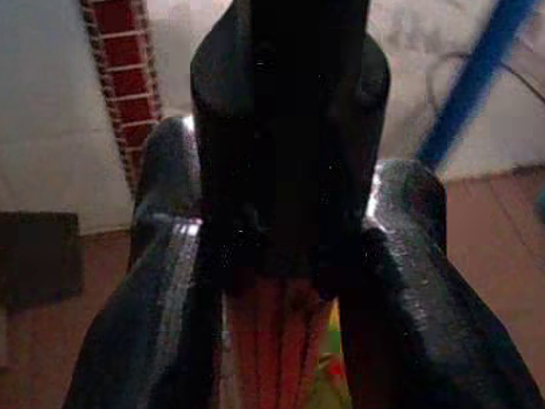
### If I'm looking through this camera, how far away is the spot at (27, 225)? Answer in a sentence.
It's about 83.7 cm away.

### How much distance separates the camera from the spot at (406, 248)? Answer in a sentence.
The depth is 7.4 cm.

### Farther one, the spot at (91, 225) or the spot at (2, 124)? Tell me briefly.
The spot at (91, 225), I'd say.

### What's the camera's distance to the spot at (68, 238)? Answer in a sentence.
I'd say 86.6 cm.

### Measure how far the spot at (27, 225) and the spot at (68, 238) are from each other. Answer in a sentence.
The distance is about 6.7 cm.

